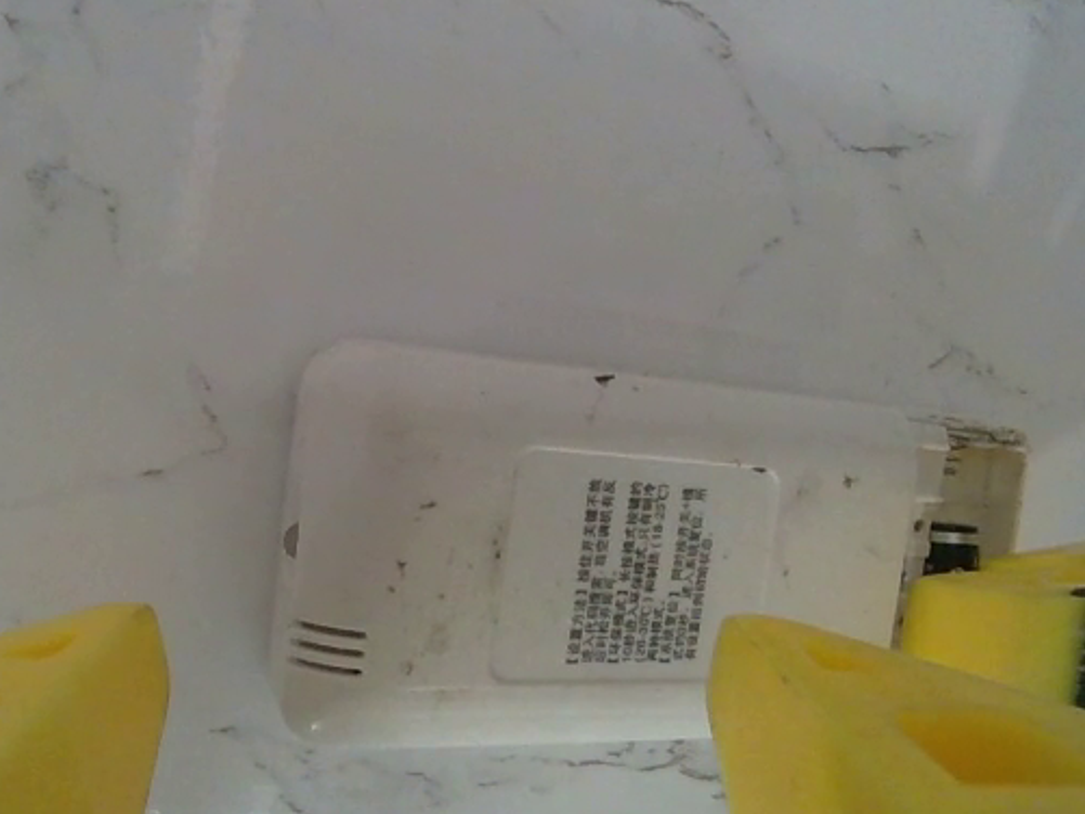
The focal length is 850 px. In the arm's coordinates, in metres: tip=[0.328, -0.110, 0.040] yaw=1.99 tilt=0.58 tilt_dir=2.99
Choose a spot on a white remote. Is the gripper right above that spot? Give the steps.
White remote: pixel (455, 522)
Where the gripper would land: (408, 620)
Error right in the picture ≈ 0.007 m
Error up in the picture ≈ 0.012 m
Picture right, in the arm's axes = (cos(yaw), sin(yaw)) = (cos(1.99), sin(1.99)) = (-0.407, 0.913)
Picture up, in the arm's axes = (-sin(yaw), cos(yaw)) = (-0.913, -0.407)
Move = error right × picture right + error up × picture up = 0.007 × (-0.407, 0.913) + 0.012 × (-0.913, -0.407) = (-0.014, 0.002) m
Target = tip + move = (0.328, -0.110) + (-0.014, 0.002) = (0.314, -0.108) m
Distance to move = √((-0.014)² + 0.002²) = 0.014 m
Lined up (within 0.02 m)? 0.014 < 0.02, so yes
